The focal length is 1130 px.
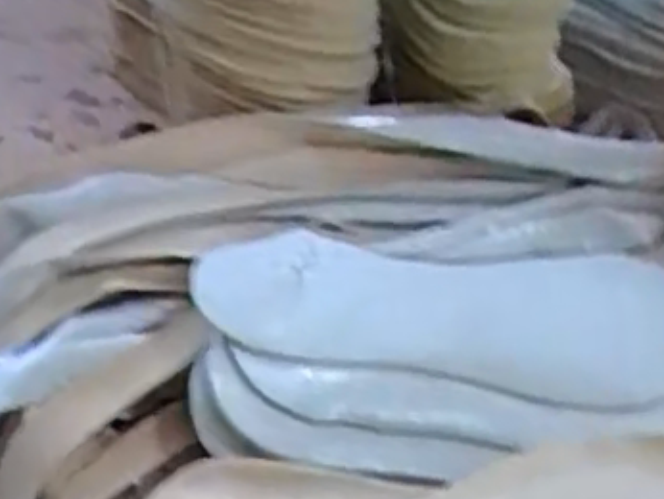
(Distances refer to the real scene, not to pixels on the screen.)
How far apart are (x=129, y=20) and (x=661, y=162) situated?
348 mm

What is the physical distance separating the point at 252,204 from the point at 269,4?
0.362 ft

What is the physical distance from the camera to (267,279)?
1.577ft

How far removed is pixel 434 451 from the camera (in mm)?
448

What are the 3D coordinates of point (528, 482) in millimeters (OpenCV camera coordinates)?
(67, 79, 383)

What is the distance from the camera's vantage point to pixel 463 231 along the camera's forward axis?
21.72 inches

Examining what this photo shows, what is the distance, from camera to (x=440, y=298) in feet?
1.648

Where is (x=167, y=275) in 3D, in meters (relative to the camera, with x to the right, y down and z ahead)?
(-0.073, 0.012, 0.500)

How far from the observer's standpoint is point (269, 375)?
0.441m

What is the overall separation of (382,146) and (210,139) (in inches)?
3.49

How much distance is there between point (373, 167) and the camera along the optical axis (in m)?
0.579

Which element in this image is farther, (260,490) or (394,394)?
(394,394)

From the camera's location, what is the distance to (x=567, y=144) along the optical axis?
0.604 meters

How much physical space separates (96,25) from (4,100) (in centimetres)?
8.4

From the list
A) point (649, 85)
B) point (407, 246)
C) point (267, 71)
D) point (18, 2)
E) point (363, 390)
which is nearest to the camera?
point (363, 390)

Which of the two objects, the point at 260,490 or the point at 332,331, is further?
the point at 332,331

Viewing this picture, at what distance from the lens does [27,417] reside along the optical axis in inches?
17.83

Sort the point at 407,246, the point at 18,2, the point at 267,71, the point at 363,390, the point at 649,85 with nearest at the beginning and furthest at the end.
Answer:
the point at 363,390, the point at 407,246, the point at 267,71, the point at 649,85, the point at 18,2

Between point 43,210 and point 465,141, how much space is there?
0.713 ft

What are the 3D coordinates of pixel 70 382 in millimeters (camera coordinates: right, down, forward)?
(-109, 55, 460)

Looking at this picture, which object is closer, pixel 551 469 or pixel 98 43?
pixel 551 469

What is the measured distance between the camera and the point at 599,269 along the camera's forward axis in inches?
21.42

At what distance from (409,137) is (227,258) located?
138 millimetres
